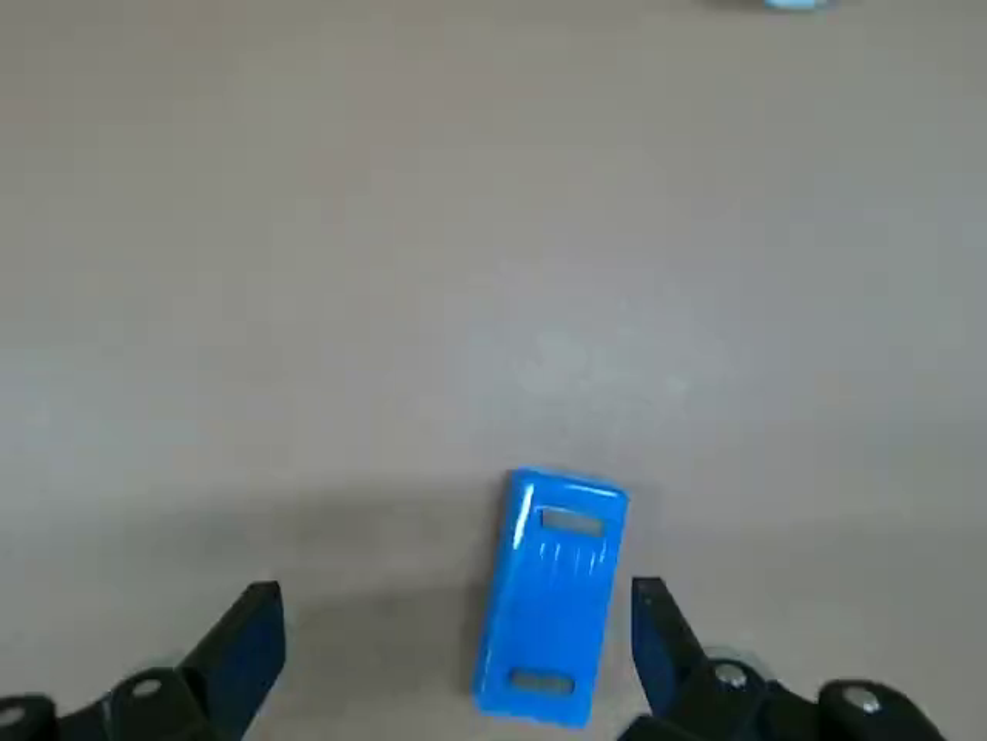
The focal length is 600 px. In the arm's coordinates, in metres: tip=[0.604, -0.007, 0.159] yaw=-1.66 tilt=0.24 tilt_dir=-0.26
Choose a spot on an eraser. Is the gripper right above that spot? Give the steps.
Eraser: pixel (549, 598)
Where the gripper would land: (468, 516)
Error right in the picture ≈ 0.037 m
Error up in the picture ≈ -0.033 m
Picture right, in the arm's axes = (cos(yaw), sin(yaw)) = (cos(-1.66), sin(-1.66)) = (-0.089, -0.996)
Picture up, in the arm's axes = (-sin(yaw), cos(yaw)) = (0.996, -0.089)
Move = error right * picture right + error up * picture up = 0.037 * (-0.089, -0.996) + (-0.033) * (0.996, -0.089) = (-0.036, -0.034) m
Target = tip + move = (0.604, -0.007) + (-0.036, -0.034) = (0.568, -0.041) m
Distance to move = sqrt((-0.036)^2 + (-0.034)^2) = 0.050 m
Lined up (within 0.02 m)? 0.050 >= 0.02, so no
